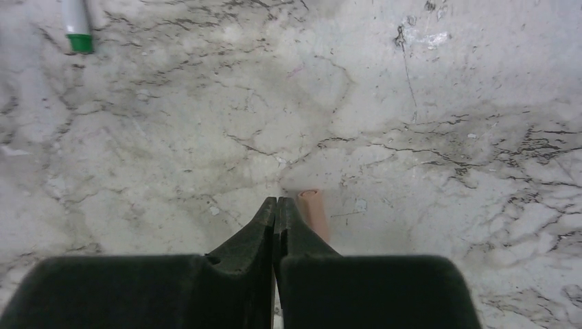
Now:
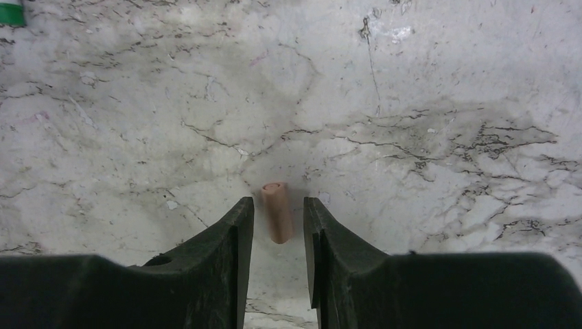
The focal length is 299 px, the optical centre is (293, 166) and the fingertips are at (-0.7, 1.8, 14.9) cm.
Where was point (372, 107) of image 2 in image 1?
[408, 113]
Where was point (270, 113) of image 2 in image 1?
[306, 122]
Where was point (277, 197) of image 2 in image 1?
[314, 204]
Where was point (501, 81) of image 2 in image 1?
[549, 82]
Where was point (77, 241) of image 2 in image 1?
[131, 243]
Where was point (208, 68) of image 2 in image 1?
[248, 81]
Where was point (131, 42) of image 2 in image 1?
[180, 61]
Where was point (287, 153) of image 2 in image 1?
[324, 160]
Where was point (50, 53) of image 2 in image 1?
[112, 74]
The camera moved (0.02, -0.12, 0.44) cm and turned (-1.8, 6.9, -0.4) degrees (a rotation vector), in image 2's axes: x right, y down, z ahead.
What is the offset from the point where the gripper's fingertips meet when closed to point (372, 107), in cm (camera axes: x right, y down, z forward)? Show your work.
In image 1: (408, 113)
Lens distortion: small
Without the rotation = (408, 113) rotated by (1.8, -6.9, 0.4) degrees = (369, 106)
Parallax in x = 369 - 372 = -3 px, too small to triangulate
Depth ≈ 14.3 cm
Right of the camera = (x - centre x) · depth / focal length = (372 - 293) · 14.3 / 299 = 3.8 cm
Down from the camera = (y - centre y) · depth / focal length = (107 - 166) · 14.3 / 299 = -2.8 cm
From the fingertips = (right, down, depth) - fingertips = (3.8, -2.8, 14.3) - (-0.7, 1.8, 14.9) = (4.5, -4.6, -0.6) cm
Would closing now pinch that exact spot? no
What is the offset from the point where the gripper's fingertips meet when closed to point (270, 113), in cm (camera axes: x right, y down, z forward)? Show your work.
In image 1: (306, 122)
Lens distortion: small
Without the rotation = (306, 122) rotated by (1.8, -6.9, 0.4) degrees = (270, 112)
Parallax in y = 112 - 113 = -1 px, too small to triangulate
Depth ≈ 14.5 cm
Right of the camera = (x - centre x) · depth / focal length = (270 - 293) · 14.5 / 299 = -1.1 cm
Down from the camera = (y - centre y) · depth / focal length = (113 - 166) · 14.5 / 299 = -2.6 cm
From the fingertips = (right, down, depth) - fingertips = (-1.1, -2.6, 14.5) - (-0.7, 1.8, 14.9) = (-0.4, -4.4, -0.4) cm
Would closing now pinch that exact spot? no
